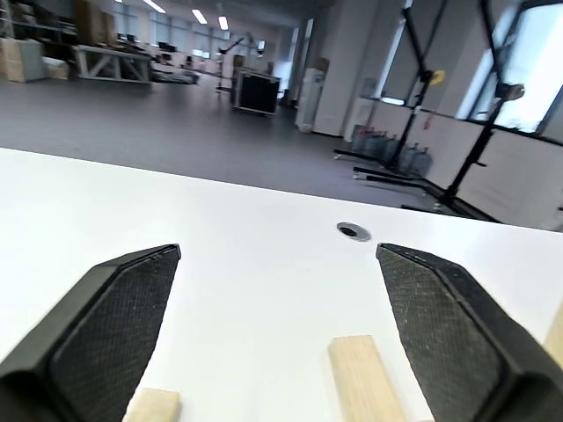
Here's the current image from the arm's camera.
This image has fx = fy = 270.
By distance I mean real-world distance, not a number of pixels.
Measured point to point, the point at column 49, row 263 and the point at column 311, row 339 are 25 centimetres apart.
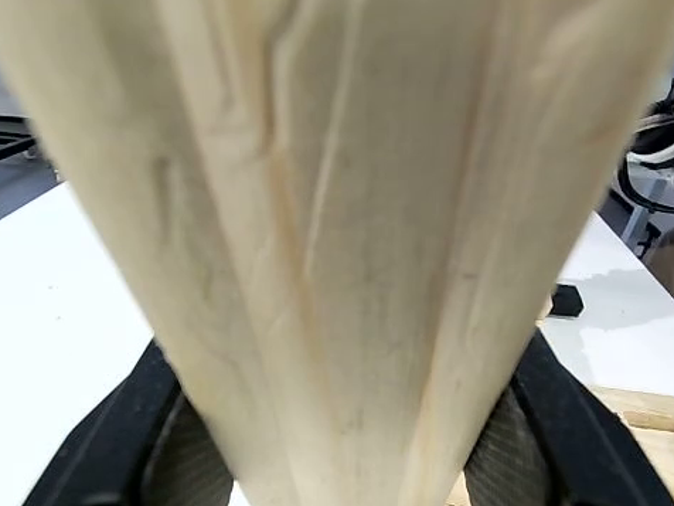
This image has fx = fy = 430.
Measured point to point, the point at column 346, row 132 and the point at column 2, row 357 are 36 centimetres apart.
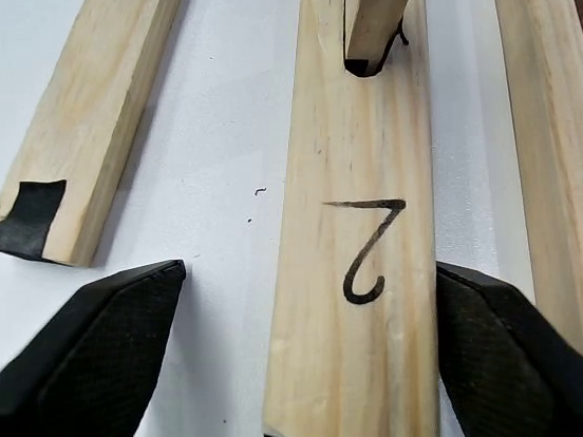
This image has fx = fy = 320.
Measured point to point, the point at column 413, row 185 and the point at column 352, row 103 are 3 centimetres apart.
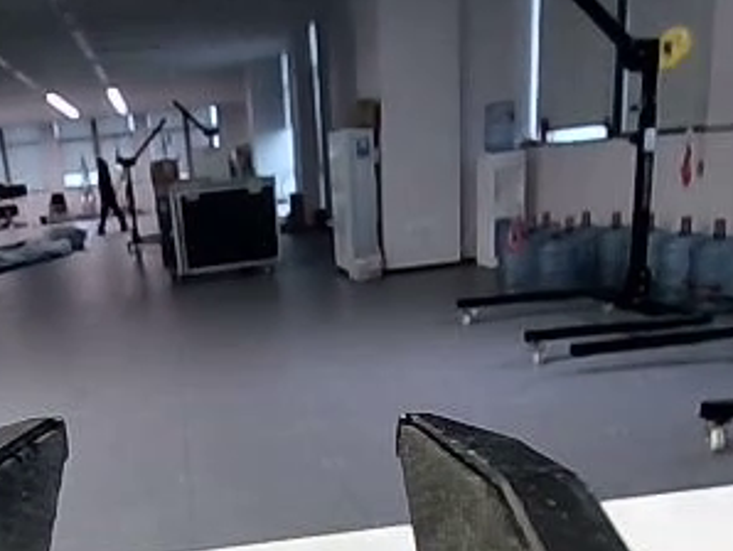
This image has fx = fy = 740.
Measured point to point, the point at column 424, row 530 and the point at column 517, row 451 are 2 centimetres apart.
